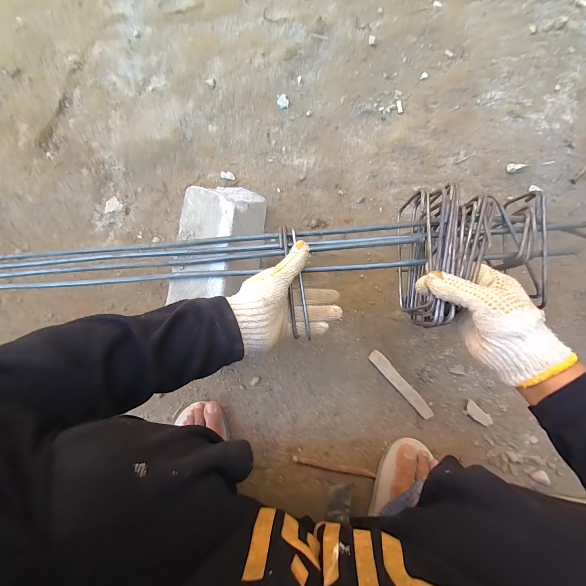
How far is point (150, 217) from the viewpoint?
59.2cm

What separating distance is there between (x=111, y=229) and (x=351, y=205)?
52.0 cm

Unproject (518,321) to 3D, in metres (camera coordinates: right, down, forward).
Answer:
(0.204, 0.026, 0.250)

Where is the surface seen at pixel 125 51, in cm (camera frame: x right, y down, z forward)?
(-41.1, -59.5, 66.9)

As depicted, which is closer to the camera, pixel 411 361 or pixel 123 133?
pixel 411 361

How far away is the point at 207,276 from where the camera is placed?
0.358m

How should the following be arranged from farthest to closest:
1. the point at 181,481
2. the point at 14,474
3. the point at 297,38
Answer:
the point at 297,38, the point at 181,481, the point at 14,474

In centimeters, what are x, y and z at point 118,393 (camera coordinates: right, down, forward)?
(-14.2, 8.2, 22.5)

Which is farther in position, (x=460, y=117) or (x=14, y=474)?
(x=460, y=117)

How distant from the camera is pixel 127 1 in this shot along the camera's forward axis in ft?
2.316

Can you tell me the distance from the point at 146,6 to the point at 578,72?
1070 millimetres

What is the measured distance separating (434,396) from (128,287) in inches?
24.85

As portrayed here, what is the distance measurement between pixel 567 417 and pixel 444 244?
0.611 ft

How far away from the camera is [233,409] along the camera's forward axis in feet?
1.684

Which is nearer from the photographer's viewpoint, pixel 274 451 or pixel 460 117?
pixel 274 451

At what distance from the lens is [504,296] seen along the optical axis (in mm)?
259

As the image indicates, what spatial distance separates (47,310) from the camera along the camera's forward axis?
1.857ft

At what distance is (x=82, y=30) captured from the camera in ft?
2.262

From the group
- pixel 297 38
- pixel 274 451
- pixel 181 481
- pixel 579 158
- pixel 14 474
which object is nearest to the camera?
pixel 14 474

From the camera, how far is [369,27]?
2.232 feet

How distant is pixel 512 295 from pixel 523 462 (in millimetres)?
397

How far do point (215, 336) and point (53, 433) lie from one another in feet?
0.413

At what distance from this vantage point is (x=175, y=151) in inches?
24.30
